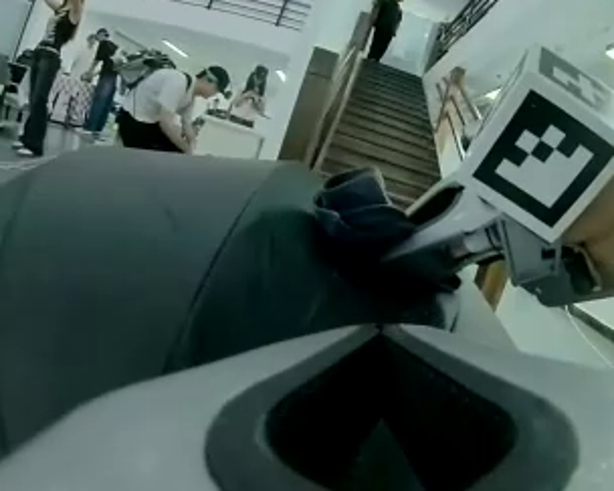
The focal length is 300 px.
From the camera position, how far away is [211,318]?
0.568 feet

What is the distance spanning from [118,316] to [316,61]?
5.337ft

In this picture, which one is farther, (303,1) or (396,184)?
(303,1)

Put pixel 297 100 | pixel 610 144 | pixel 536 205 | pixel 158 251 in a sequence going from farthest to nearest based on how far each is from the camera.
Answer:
1. pixel 297 100
2. pixel 158 251
3. pixel 536 205
4. pixel 610 144

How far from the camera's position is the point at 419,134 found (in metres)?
3.25

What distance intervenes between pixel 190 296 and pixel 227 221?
6.7 cm

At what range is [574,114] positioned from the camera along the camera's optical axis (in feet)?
0.30

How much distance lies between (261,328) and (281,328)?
0.01 metres

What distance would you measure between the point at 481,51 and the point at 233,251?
3.60m

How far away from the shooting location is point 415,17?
15.968 ft

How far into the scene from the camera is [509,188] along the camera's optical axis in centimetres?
12.5

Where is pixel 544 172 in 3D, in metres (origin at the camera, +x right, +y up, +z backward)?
(0.109, 0.030, -0.111)

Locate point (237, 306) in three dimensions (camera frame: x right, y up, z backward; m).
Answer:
(-0.040, -0.035, -0.183)

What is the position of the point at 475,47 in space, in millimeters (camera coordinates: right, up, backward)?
(1819, 2161, -2545)

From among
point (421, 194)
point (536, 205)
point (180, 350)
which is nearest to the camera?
point (536, 205)

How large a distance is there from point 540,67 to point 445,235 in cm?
11.7

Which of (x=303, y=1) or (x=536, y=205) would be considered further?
(x=303, y=1)

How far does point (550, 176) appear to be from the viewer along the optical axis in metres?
0.11

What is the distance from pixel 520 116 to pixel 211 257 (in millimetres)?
191

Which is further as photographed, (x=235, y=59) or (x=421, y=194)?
(x=235, y=59)

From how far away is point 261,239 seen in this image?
0.22 m

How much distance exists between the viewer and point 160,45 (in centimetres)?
569.0

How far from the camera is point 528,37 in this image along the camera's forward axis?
192.4cm
